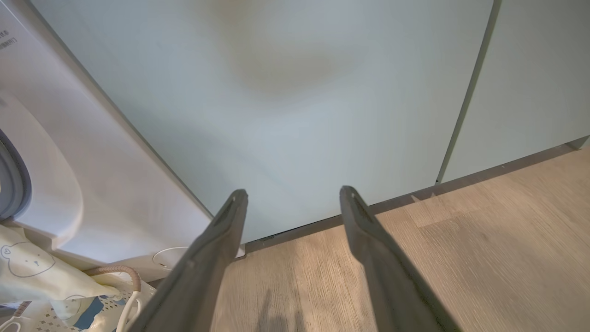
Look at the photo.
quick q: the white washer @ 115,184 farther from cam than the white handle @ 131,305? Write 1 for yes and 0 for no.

0

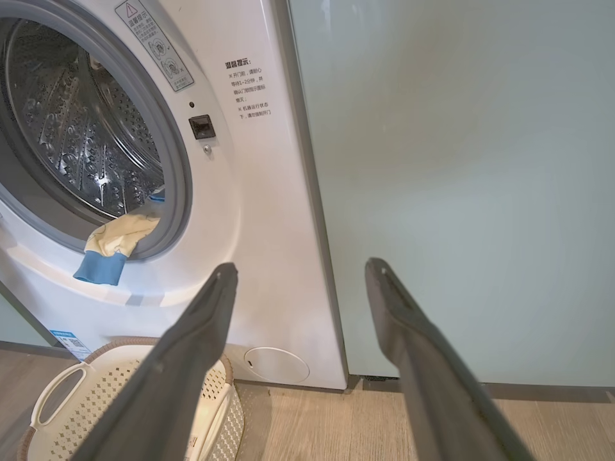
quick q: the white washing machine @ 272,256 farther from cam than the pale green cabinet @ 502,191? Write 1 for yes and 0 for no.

1

